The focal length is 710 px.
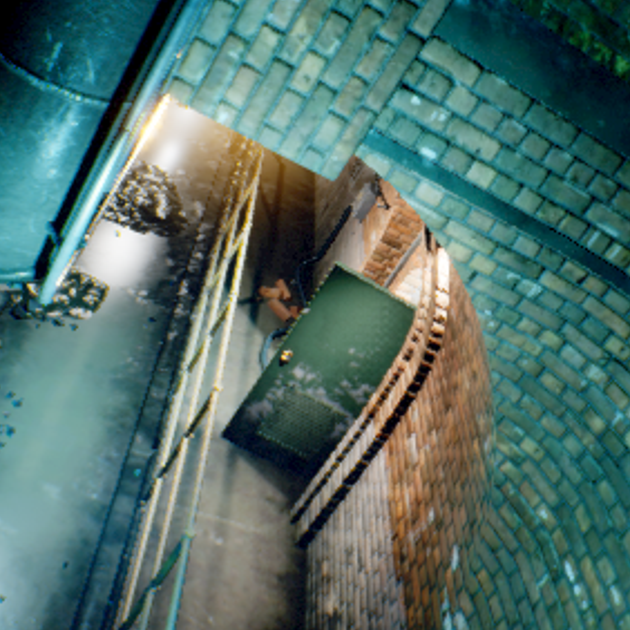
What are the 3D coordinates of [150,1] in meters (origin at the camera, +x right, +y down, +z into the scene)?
(-0.47, -0.92, 2.10)

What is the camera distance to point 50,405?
7.85m

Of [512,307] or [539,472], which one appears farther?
[539,472]

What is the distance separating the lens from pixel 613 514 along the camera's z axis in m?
3.35

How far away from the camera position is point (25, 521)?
6862mm

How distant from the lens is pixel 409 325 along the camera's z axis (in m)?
6.19

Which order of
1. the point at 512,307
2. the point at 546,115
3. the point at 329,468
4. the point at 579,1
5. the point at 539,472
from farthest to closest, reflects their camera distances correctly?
the point at 329,468 → the point at 539,472 → the point at 512,307 → the point at 546,115 → the point at 579,1

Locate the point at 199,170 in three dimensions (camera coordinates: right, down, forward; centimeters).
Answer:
(-195, -259, 1300)

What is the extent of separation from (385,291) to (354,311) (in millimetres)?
330

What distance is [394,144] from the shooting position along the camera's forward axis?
9.61 ft

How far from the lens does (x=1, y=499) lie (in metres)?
6.91

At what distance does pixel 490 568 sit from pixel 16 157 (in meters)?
3.09

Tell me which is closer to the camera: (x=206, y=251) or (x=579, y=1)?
(x=579, y=1)

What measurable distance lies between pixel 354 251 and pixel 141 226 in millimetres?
3549

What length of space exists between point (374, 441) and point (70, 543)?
2.80 metres

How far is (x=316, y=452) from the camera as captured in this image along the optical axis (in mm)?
7000

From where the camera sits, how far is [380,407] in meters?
5.99

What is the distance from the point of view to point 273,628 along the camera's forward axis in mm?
5932

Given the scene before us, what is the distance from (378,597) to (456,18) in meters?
3.93

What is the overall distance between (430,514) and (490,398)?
1243 mm

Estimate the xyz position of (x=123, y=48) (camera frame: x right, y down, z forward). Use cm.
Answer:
(-55, -80, 218)

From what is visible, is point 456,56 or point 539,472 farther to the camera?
point 539,472

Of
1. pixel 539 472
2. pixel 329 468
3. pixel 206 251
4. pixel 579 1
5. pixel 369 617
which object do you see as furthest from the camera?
pixel 206 251
